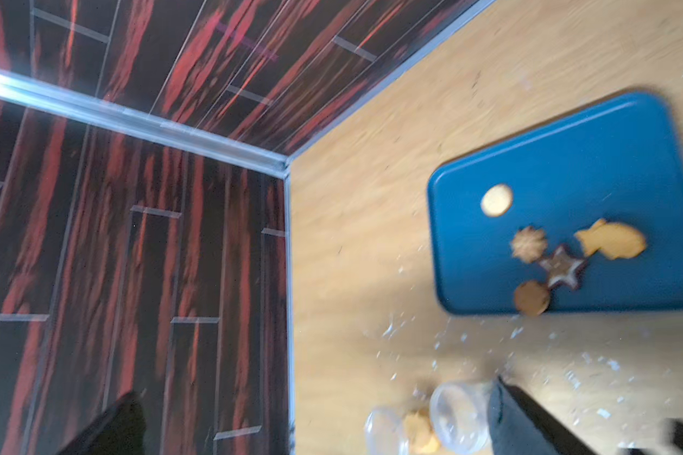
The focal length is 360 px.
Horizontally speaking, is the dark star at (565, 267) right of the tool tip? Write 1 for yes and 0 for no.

1

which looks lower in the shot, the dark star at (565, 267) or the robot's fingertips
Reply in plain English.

In the shot, the robot's fingertips appear lower than the dark star at (565, 267).

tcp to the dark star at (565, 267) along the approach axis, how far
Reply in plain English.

Counting only the direction the gripper points, the dark star at (565, 267) is ahead of the jaw tips by 291 millimeters.

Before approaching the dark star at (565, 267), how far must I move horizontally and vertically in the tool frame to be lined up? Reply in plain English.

The alignment correction needed for the dark star at (565, 267) in the end effector's frame is 292 millimeters right and 168 millimeters down.

